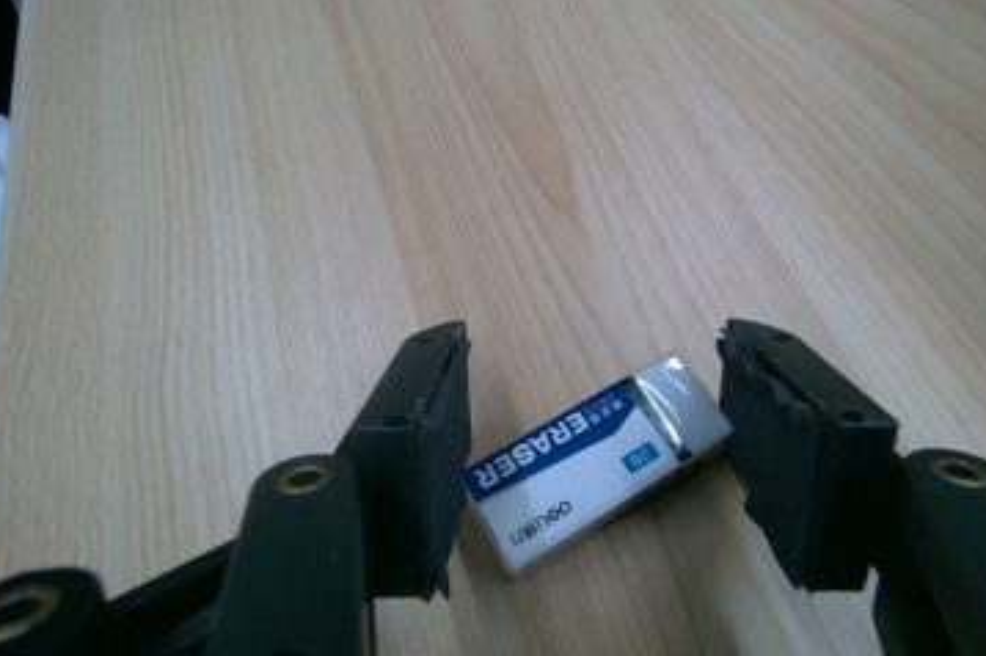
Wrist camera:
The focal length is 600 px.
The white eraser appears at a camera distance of 10cm.
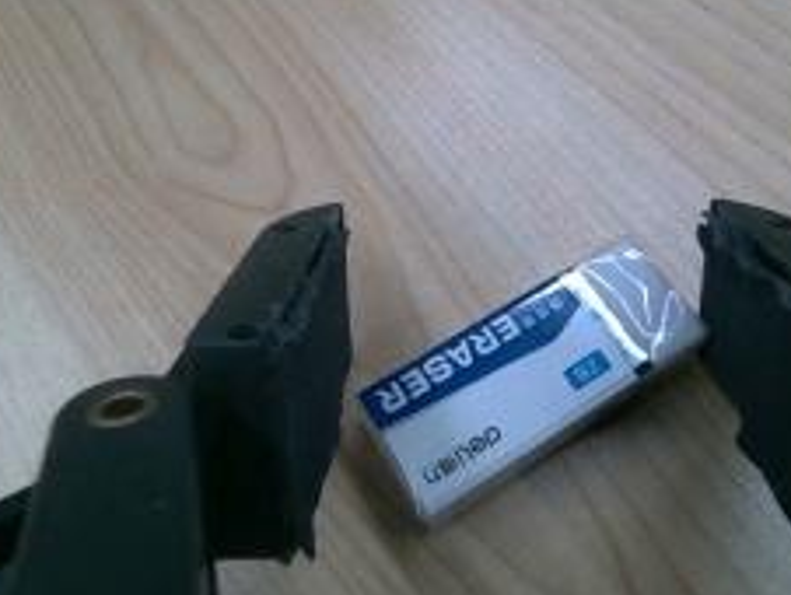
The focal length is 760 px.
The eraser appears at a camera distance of 9cm.
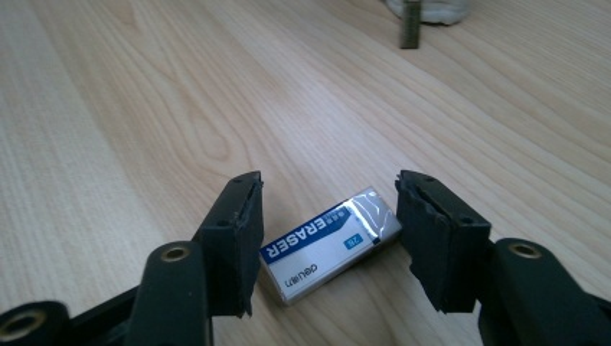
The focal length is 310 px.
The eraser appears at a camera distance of 8cm.
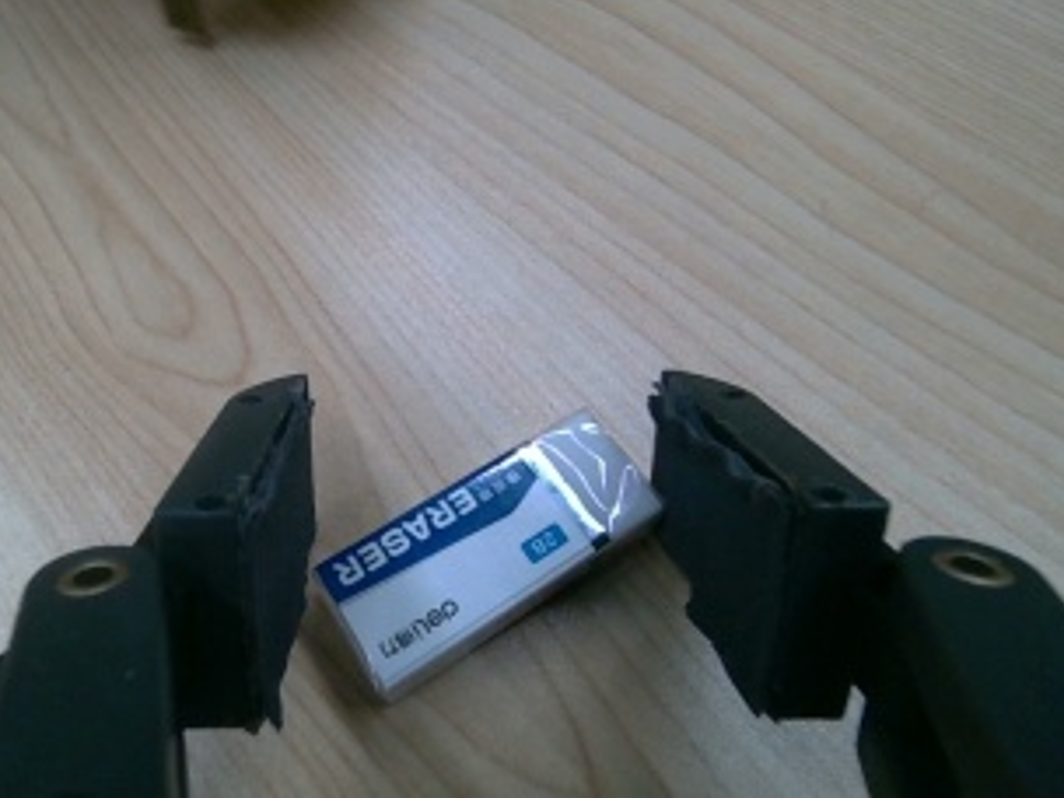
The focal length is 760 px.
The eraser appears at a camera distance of 9cm.
